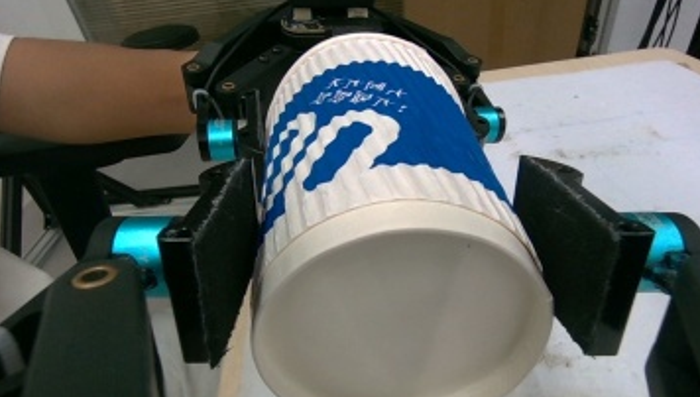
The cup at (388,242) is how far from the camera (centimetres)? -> 6.8 cm, roughly.
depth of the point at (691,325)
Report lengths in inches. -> The depth is 2.3 in.
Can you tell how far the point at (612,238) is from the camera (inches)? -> About 2.7 in from the camera.
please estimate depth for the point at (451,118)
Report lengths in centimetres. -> Approximately 9.7 cm.
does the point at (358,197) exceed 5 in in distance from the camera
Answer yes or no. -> No.
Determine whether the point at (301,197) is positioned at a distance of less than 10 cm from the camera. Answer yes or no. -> Yes.
